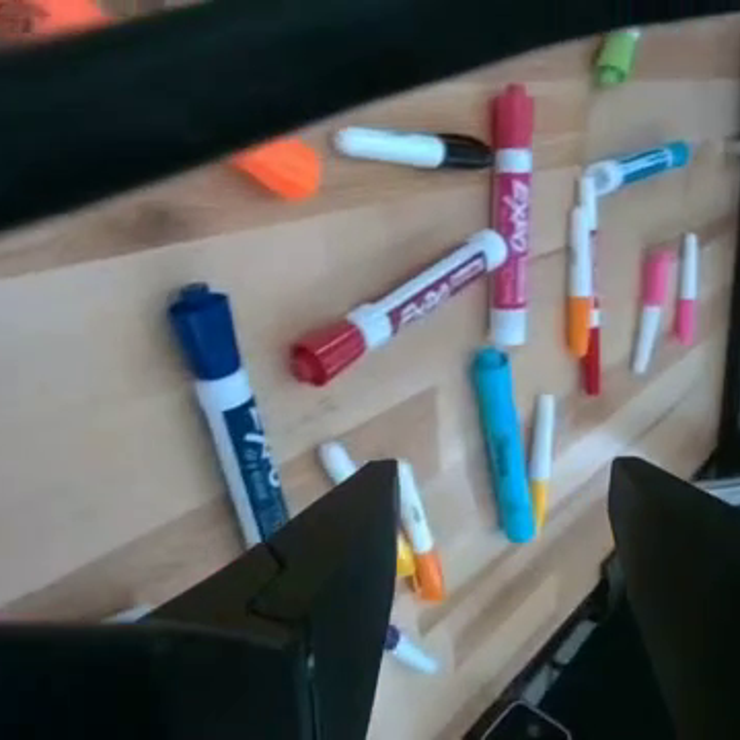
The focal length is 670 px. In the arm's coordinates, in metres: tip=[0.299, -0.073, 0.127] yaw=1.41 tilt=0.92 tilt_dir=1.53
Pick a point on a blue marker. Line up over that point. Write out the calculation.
Blue marker: pixel (202, 309)
Spot straight below the gripper: (105, 369)
Error right in the picture ≈ 0.025 m
Error up in the picture ≈ 0.016 m
Picture right, in the arm's axes = (cos(yaw), sin(yaw)) = (cos(1.41), sin(1.41)) = (0.160, 0.987)
Picture up, in the arm's axes = (-sin(yaw), cos(yaw)) = (-0.987, 0.160)
Move = error right × picture right + error up × picture up = 0.025 × (0.160, 0.987) + 0.016 × (-0.987, 0.160) = (-0.012, 0.027) m
Goal = tip + move = (0.299, -0.073) + (-0.012, 0.027) = (0.287, -0.046) m
Length of the move = √((-0.012)² + 0.027²) = 0.030 m
Lined up before moving (within 0.02 m)? 0.030 ≥ 0.02, so no
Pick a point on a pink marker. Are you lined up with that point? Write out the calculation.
Pink marker: pixel (512, 105)
Spot straight below the gripper: (105, 369)
Error right in the picture ≈ 0.188 m
Error up in the picture ≈ 0.089 m
Picture right, in the arm's axes = (cos(yaw), sin(yaw)) = (cos(1.41), sin(1.41)) = (0.160, 0.987)
Picture up, in the arm's axes = (-sin(yaw), cos(yaw)) = (-0.987, 0.160)
Move = error right × picture right + error up × picture up = 0.188 × (0.160, 0.987) + 0.089 × (-0.987, 0.160) = (-0.058, 0.200) m
Goal = tip + move = (0.299, -0.073) + (-0.058, 0.200) = (0.241, 0.127) m
Length of the move = √((-0.058)² + 0.200²) = 0.208 m
Lined up (within 0.02 m)? 0.208 ≥ 0.02, so no
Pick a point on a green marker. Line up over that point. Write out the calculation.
Green marker: pixel (607, 62)
Spot straight below the gripper: (105, 369)
Error right in the picture ≈ 0.277 m
Error up in the picture ≈ 0.120 m
Picture right, in the arm's axes = (cos(yaw), sin(yaw)) = (cos(1.41), sin(1.41)) = (0.160, 0.987)
Picture up, in the arm's axes = (-sin(yaw), cos(yaw)) = (-0.987, 0.160)
Move = error right × picture right + error up × picture up = 0.277 × (0.160, 0.987) + 0.120 × (-0.987, 0.160) = (-0.074, 0.293) m
Goal = tip + move = (0.299, -0.073) + (-0.074, 0.293) = (0.225, 0.220) m
Length of the move = √((-0.074)² + 0.293²) = 0.302 m
Lined up before moving (within 0.02 m)? 0.302 ≥ 0.02, so no
